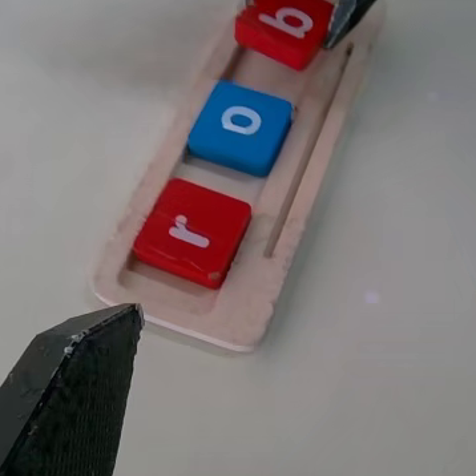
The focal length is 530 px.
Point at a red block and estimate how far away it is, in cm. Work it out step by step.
Pixel: (282, 25)
Edges: (247, 6), (322, 40)
Size in pixels = √((322 - 247)² + (40 - 6)²) = 82 px
True size ≈ 3.1 cm
Distance = focal length × true size / size in pixels = 530 × 3.1 / 82 = 20.0 cm
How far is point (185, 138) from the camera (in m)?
0.198
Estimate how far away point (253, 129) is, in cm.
19.4
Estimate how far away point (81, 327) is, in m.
0.081
